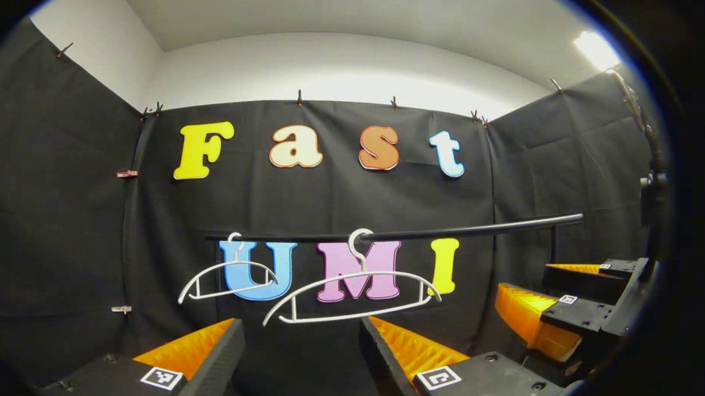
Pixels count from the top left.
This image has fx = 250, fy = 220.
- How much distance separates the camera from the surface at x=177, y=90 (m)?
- 1.305 meters from the camera.
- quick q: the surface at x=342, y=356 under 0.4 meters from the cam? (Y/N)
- N.
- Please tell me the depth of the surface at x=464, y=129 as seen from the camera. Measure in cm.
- Estimated at 127.4 centimeters.
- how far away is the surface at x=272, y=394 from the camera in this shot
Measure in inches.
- Its depth is about 29.7 inches.
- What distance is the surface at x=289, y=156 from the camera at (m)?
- 1.061 meters or so.
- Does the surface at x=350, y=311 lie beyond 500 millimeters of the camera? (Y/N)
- Y.
